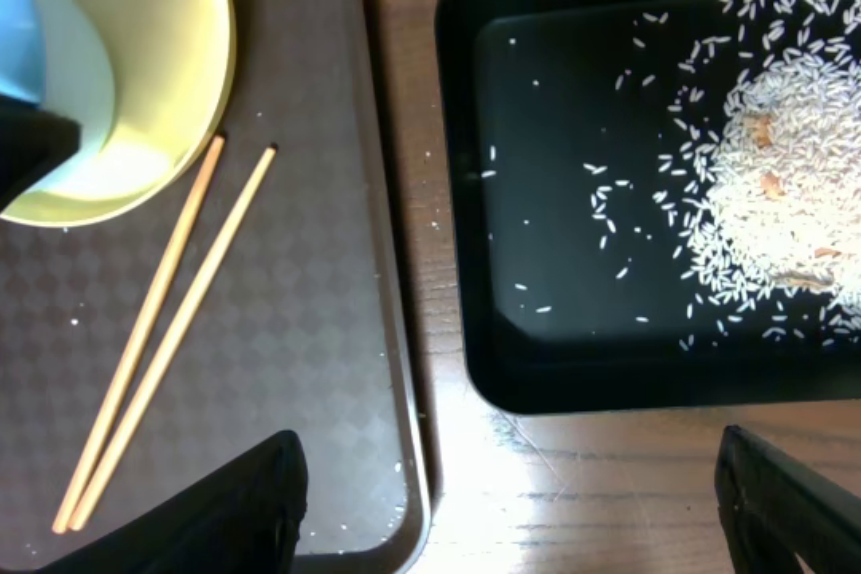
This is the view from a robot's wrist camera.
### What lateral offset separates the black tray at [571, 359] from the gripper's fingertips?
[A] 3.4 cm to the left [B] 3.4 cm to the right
B

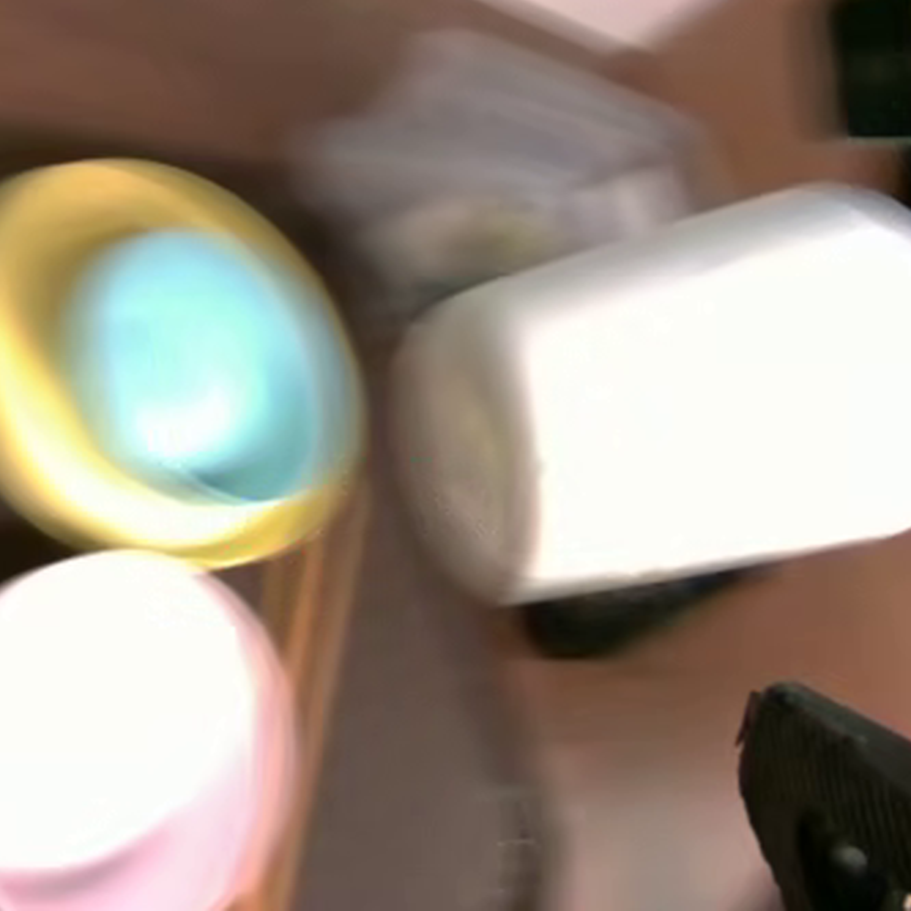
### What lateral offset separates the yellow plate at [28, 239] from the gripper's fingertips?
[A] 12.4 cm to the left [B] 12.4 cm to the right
A

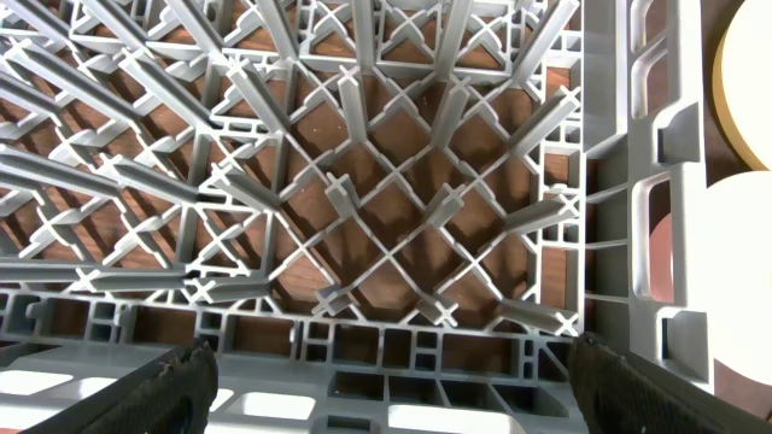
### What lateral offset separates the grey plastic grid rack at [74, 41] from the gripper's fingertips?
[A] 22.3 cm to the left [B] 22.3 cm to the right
A

